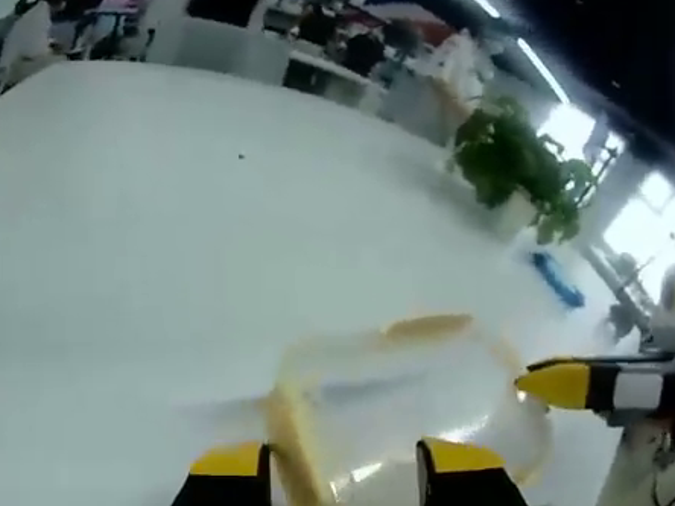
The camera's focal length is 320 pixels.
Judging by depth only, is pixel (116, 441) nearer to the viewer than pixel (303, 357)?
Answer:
yes
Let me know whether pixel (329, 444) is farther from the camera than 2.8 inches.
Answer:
yes
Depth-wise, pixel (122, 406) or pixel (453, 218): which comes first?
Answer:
pixel (122, 406)
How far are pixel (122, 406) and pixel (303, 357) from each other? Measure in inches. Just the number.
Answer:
5.2
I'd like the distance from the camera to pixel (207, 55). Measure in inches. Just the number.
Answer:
30.1
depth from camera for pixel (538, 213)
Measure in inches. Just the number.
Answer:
24.1
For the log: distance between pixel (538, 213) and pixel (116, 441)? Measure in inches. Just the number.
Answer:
30.4
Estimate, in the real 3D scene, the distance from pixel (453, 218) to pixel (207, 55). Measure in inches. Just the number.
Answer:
32.0
